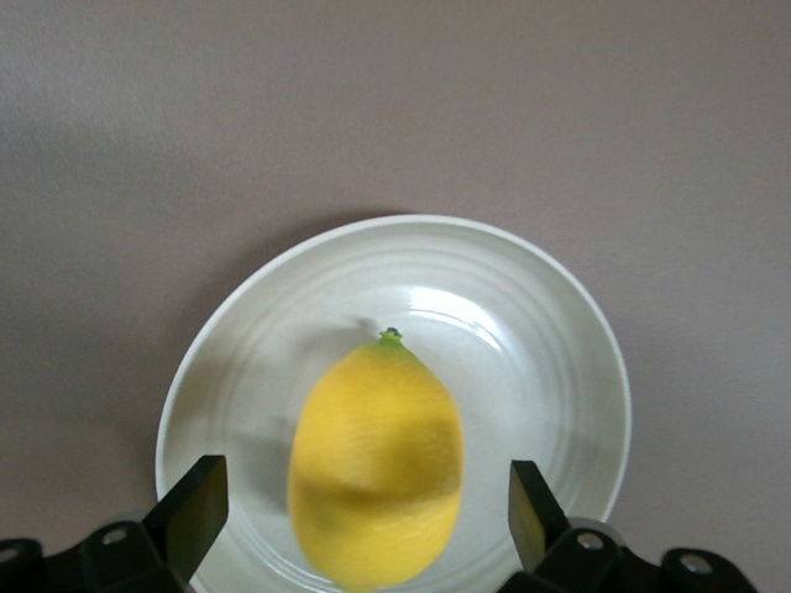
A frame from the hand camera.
The lateral shift required before the jaws line up with the lemon is 0.4 cm right.
Measured in the wrist cam image, the lemon's vertical distance from the end effector's aim line is 1.6 cm up.
